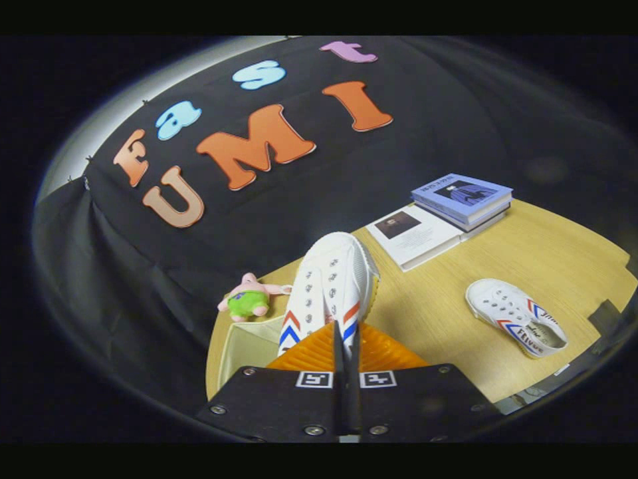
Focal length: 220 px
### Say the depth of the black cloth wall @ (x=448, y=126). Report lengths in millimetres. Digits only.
683

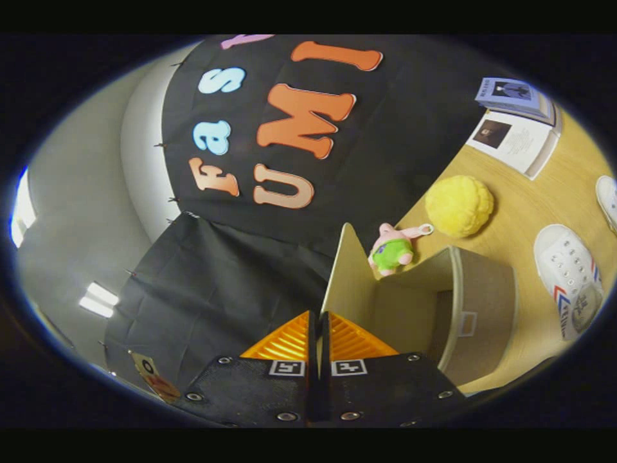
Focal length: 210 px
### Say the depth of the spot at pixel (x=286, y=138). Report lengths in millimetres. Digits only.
770

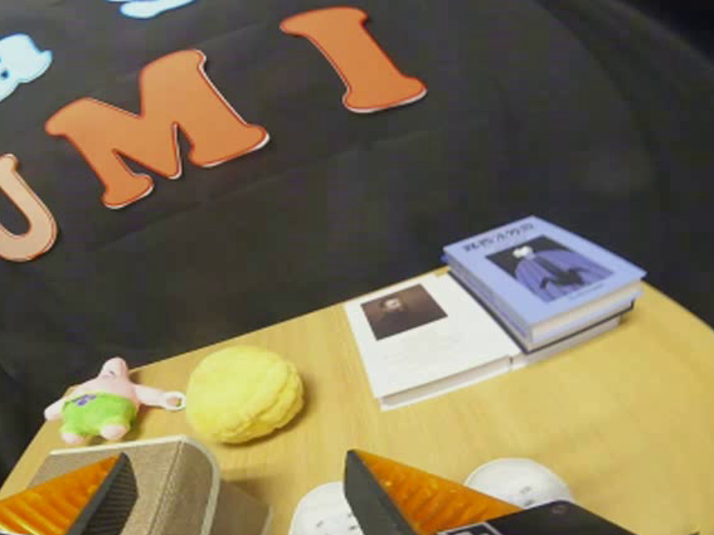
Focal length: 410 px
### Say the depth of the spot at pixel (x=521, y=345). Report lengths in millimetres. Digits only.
441

